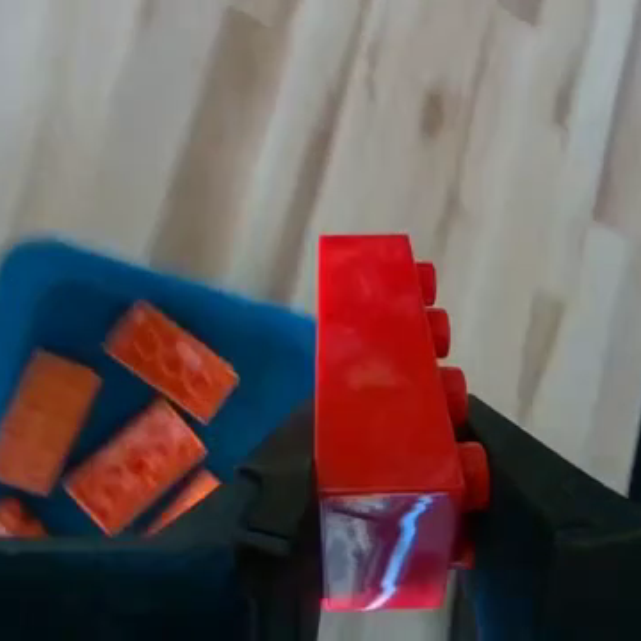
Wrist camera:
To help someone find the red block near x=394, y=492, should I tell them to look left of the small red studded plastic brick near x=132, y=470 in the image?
no

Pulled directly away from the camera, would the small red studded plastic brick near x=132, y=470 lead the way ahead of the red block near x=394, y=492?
yes

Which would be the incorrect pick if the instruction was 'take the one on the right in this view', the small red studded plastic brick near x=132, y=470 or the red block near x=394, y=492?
the small red studded plastic brick

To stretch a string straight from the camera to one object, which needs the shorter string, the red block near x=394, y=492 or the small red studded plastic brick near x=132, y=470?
the red block

